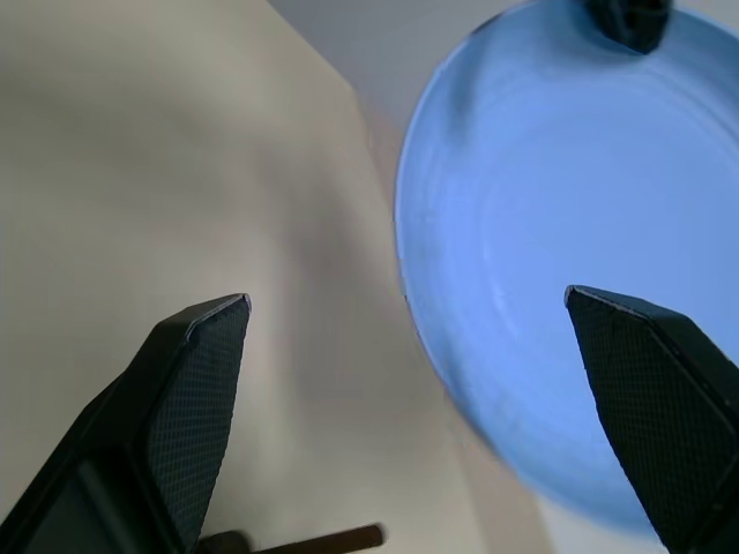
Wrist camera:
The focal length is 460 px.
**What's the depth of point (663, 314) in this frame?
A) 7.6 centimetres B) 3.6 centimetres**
A) 7.6 centimetres

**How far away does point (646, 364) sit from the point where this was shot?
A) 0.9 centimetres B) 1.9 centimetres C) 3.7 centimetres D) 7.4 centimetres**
D) 7.4 centimetres

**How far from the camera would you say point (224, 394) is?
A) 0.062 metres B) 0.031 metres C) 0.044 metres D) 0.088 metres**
D) 0.088 metres

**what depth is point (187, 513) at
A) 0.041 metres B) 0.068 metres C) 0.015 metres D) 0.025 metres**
B) 0.068 metres

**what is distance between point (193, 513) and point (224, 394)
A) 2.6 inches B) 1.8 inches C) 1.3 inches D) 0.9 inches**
D) 0.9 inches

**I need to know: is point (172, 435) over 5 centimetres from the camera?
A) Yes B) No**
A) Yes

